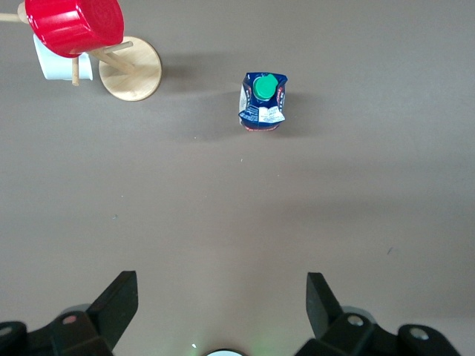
(1) teleop check: sideways distance from claw to the red ribbed cup near x=74, y=24?
Solution: 6.2 inches to the left
(2) What is the projected distance from the fingertips to the red ribbed cup near x=74, y=24 along the approach direction?
Solution: 5.7 inches
